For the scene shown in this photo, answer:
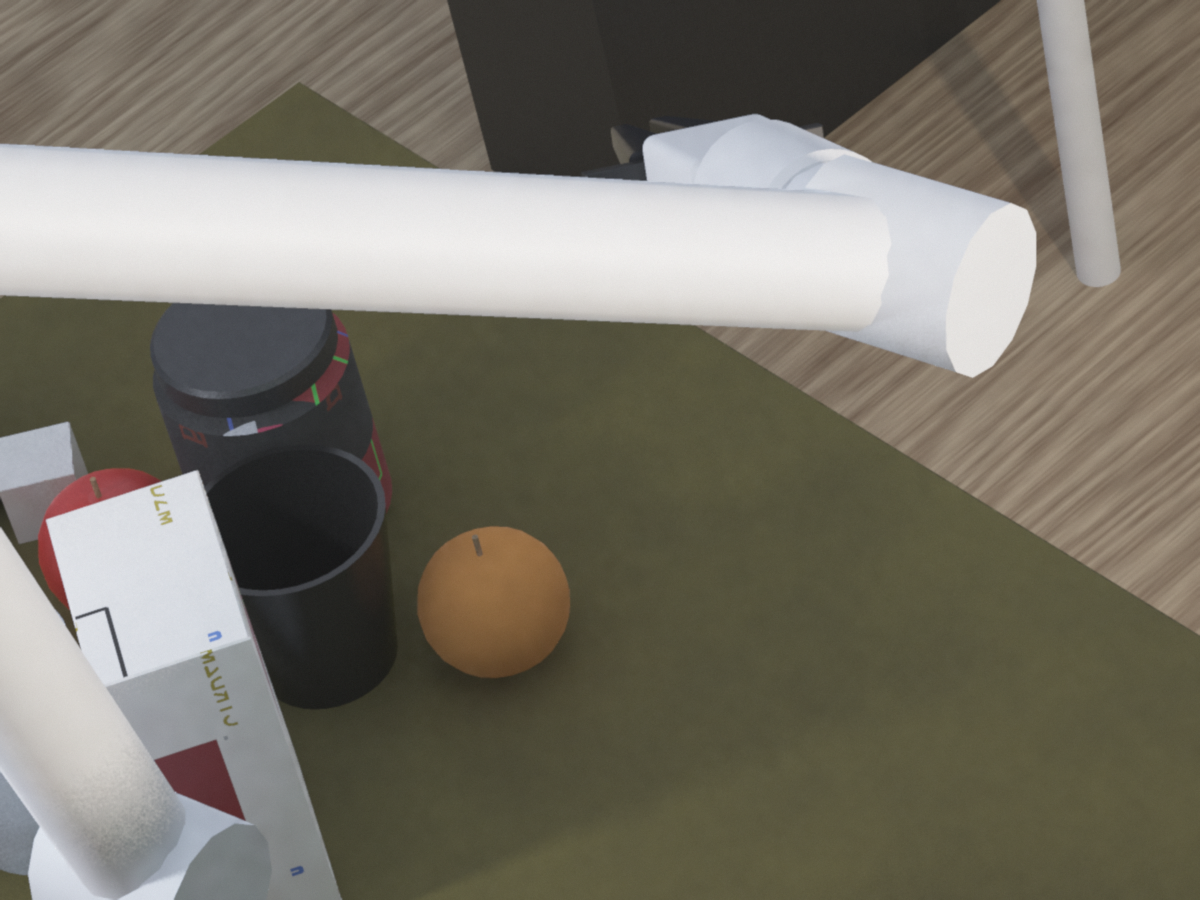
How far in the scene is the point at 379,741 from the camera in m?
1.859

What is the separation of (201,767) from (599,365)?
1.150ft

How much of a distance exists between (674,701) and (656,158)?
301 millimetres

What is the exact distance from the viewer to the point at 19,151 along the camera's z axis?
132.7cm

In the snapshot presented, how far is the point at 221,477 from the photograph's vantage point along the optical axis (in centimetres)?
186.3

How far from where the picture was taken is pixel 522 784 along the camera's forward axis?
182.9 centimetres

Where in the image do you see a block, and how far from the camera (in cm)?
(36, 474), 195.7 cm

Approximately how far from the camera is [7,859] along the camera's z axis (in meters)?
1.839

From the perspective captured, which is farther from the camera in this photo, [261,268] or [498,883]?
[498,883]

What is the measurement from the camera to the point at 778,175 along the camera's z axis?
1524 mm

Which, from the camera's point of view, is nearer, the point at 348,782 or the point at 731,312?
the point at 731,312

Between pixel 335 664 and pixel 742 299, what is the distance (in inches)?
18.77

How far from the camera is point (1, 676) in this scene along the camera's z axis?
145.4 centimetres

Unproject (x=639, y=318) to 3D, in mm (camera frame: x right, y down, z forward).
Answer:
(12, -41, 1420)

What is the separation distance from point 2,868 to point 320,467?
0.674ft

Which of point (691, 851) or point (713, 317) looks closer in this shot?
point (713, 317)

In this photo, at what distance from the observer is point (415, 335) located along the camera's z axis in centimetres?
202.5

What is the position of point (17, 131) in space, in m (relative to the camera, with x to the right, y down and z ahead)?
(-0.408, -0.223, 3.222)
